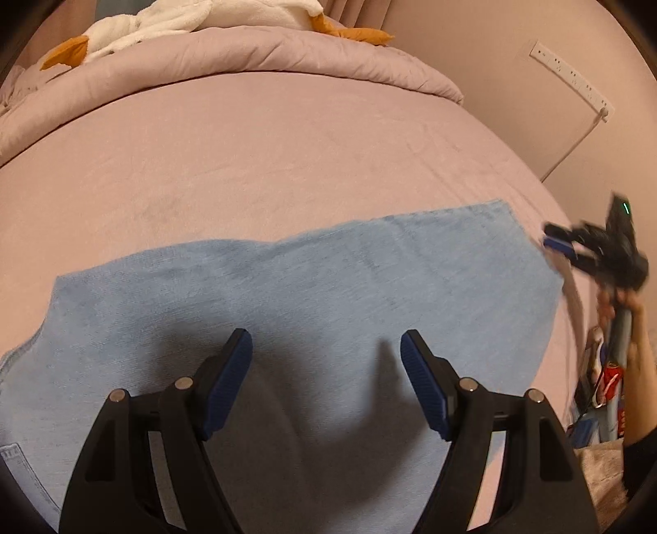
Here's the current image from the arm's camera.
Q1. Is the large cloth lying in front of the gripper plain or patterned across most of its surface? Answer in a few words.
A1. Mostly plain

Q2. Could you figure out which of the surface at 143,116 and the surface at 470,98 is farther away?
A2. surface at 470,98

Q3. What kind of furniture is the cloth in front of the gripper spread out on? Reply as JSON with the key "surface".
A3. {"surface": "bed"}

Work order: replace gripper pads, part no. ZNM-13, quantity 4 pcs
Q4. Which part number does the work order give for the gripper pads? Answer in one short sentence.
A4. The part number is ZNM-13.

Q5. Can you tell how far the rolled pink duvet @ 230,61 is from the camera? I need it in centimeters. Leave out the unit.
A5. 26.1

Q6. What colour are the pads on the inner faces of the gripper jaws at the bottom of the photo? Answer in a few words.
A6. Dark blue

